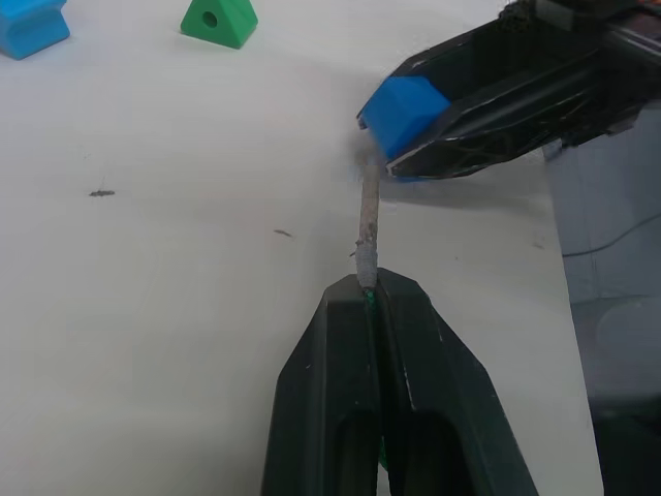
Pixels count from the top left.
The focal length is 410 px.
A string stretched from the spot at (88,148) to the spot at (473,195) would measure 0.150 m.
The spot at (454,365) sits 0.064 m from the camera.
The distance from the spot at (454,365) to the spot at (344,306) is 0.022 m.
